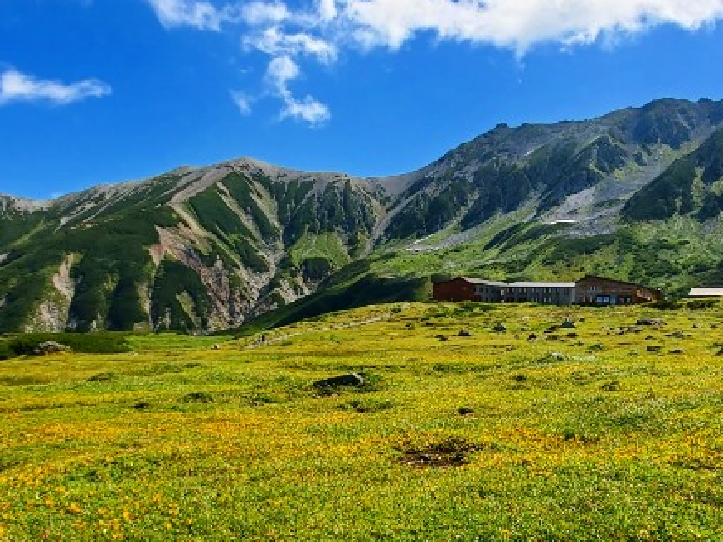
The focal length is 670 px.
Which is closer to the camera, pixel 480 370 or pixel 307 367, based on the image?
pixel 480 370

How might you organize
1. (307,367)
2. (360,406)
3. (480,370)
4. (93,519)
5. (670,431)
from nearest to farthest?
(93,519)
(670,431)
(360,406)
(480,370)
(307,367)

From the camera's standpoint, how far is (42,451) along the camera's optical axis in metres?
35.8

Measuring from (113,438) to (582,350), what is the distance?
54.1 m

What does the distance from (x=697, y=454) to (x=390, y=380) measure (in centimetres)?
3492

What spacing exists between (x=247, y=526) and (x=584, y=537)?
412 inches

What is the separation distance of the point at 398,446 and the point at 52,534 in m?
15.8

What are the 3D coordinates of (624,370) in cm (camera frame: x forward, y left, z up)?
(5216, -2089, -798)

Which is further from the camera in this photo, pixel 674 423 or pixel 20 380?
pixel 20 380

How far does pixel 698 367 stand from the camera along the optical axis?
50.8m

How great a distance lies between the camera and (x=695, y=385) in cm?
4088

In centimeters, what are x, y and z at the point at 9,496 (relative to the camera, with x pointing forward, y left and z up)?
(2549, 1323, -853)

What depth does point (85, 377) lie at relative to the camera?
72.7 m

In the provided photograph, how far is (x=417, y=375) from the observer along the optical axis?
2429 inches

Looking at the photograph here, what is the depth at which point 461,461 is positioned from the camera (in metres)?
28.8

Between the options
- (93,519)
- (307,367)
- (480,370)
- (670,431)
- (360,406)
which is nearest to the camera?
(93,519)

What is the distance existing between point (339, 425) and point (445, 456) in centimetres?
1019

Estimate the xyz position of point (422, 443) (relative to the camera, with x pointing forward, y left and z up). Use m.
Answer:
(32.46, -2.99, -8.49)

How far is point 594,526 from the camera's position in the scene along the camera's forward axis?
1884 cm

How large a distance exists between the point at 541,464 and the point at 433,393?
2278 cm

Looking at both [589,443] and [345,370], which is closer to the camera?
[589,443]

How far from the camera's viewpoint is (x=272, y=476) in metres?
27.9

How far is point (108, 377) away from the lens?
6977 cm
